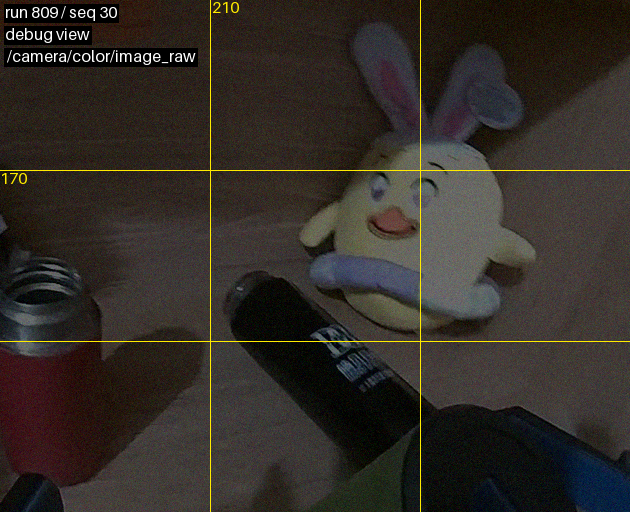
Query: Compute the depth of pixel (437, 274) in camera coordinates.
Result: 44.7 centimetres
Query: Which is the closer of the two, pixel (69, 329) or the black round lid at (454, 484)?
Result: The black round lid at (454, 484)
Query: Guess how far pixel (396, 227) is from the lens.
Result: 46.0 centimetres
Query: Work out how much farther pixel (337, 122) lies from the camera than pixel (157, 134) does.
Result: 8.9 centimetres
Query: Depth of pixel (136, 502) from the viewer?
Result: 28.0 centimetres
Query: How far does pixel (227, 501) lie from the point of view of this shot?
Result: 30.0 centimetres
